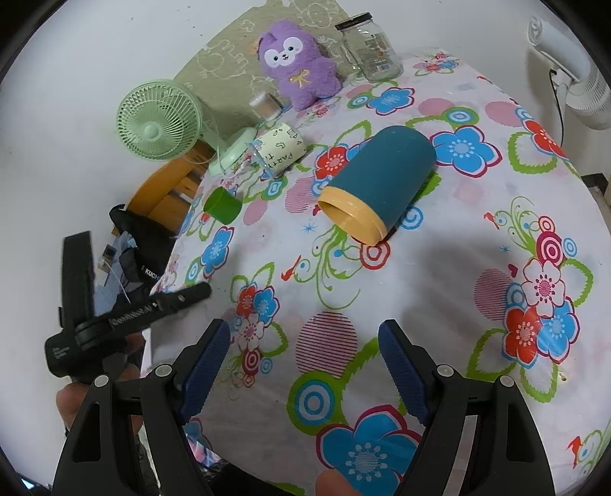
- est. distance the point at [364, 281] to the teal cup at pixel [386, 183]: 8.2 cm
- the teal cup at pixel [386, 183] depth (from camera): 16.4 cm
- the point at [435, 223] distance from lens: 17.4 cm
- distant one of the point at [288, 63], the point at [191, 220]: The point at [191, 220]
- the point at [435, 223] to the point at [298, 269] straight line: 14.0 cm
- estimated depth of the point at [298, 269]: 24.1 cm
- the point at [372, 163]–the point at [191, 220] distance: 47.4 cm
